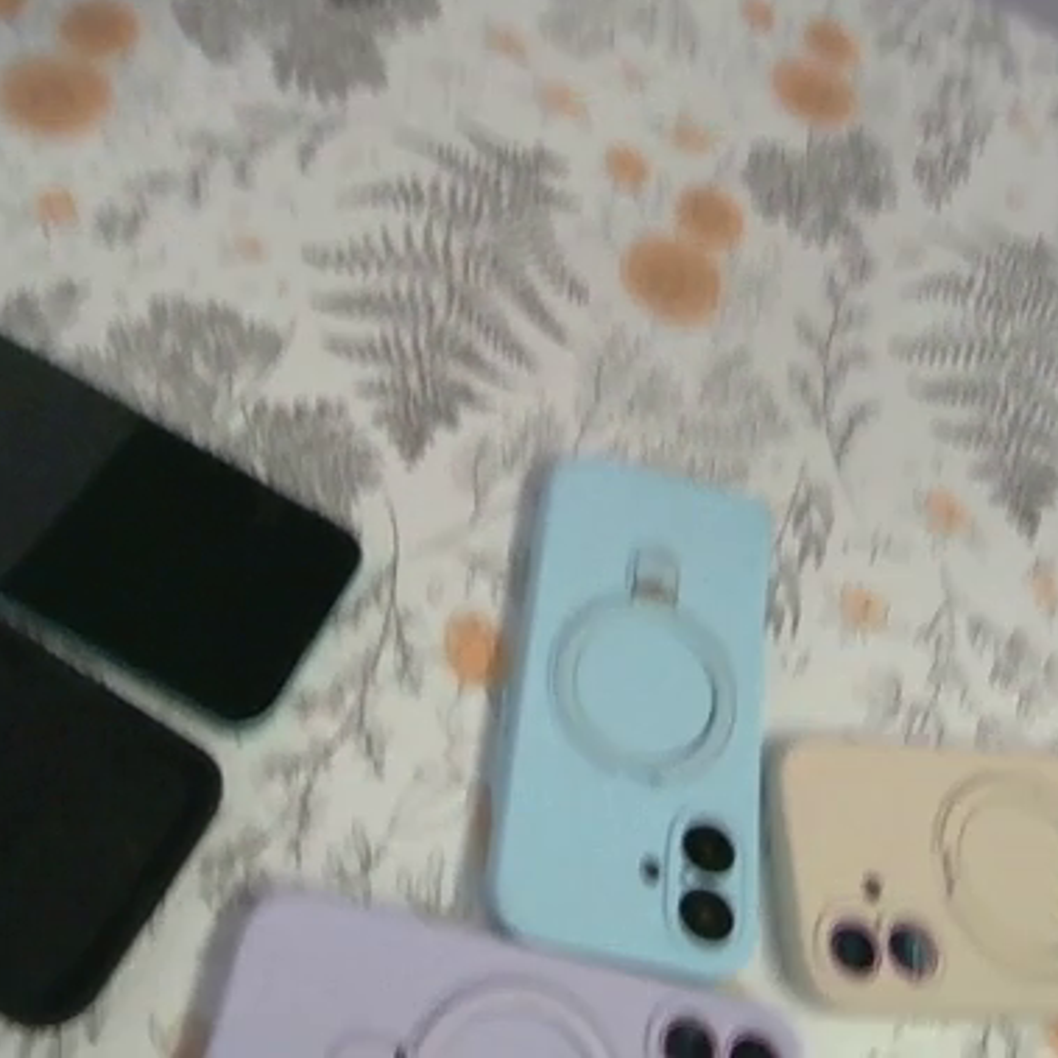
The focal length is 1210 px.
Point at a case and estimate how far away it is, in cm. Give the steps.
Pixel: (626, 785)
Edges: (616, 962), (664, 476)
Apparent span = √((664 − 616)² + (962 − 476)²) = 488 px
True span ≈ 14.7 cm
Depth = focal length × true span / apparent span = 1210 × 14.7 / 488 = 36.4 cm
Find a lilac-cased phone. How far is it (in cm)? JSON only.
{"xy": [364, 981], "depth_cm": 29.7}
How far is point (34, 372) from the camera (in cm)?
36.7
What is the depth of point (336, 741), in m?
0.339
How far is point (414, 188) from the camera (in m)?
0.458
